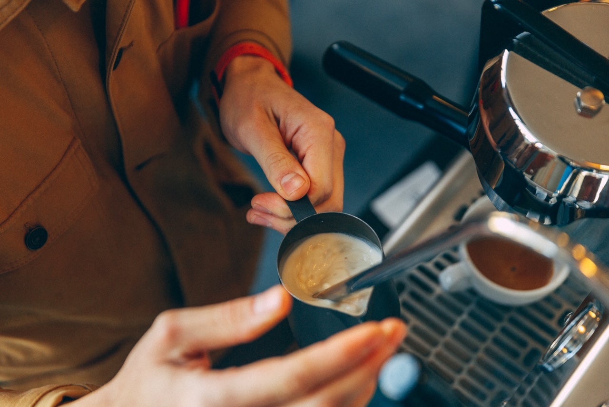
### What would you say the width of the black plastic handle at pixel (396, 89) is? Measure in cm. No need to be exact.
roughly 3 cm

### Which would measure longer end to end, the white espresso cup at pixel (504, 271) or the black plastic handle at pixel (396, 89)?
the black plastic handle

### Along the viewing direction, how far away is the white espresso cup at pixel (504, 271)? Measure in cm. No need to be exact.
roughly 62 cm

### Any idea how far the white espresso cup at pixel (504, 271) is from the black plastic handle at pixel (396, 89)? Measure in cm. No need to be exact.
roughly 18 cm

